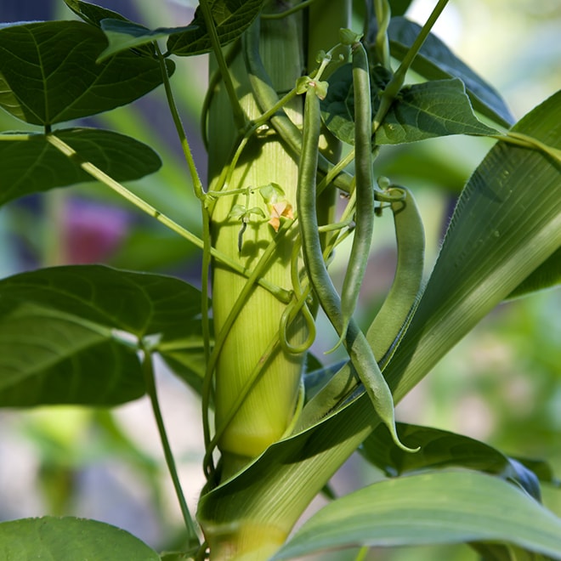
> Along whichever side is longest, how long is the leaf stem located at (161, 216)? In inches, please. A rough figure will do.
4 inches
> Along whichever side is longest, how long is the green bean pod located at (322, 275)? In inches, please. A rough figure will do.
5 inches
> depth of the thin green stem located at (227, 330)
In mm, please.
366 millimeters
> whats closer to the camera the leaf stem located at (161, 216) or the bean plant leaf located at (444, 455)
the leaf stem
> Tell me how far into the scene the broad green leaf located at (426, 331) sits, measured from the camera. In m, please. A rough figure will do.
0.37 meters
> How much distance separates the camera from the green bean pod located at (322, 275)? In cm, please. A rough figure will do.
33 centimeters
